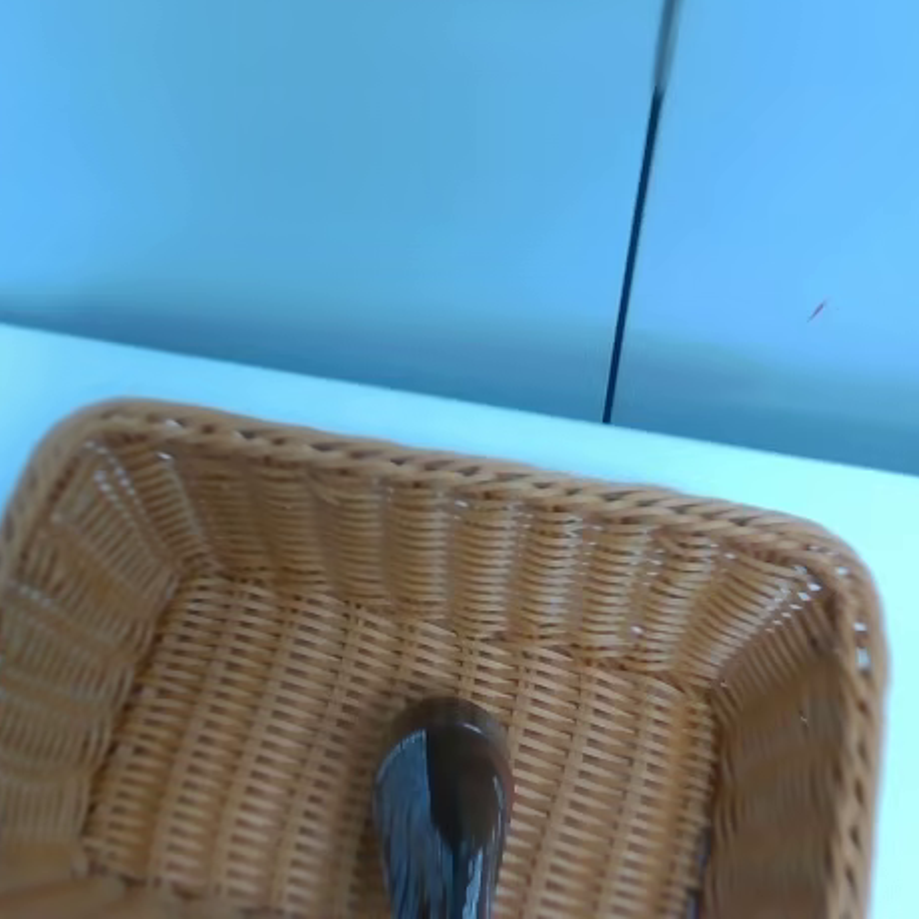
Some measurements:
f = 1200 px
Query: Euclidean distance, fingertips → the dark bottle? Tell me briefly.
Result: The gap is 27.5 centimetres.
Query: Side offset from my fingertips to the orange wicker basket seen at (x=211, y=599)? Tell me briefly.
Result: Roughly 9.9 centimetres left for the orange wicker basket.
